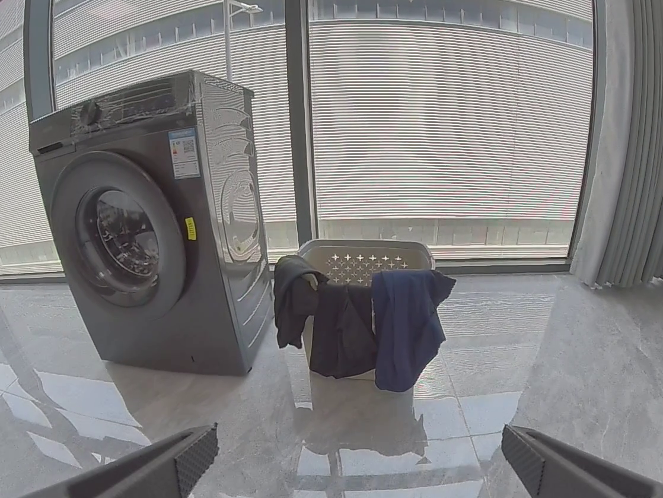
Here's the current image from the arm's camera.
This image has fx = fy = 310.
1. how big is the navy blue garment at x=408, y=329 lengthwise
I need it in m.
about 0.286 metres
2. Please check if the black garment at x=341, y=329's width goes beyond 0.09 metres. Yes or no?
yes
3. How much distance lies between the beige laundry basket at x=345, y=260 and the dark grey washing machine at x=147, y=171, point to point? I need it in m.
about 0.626 metres
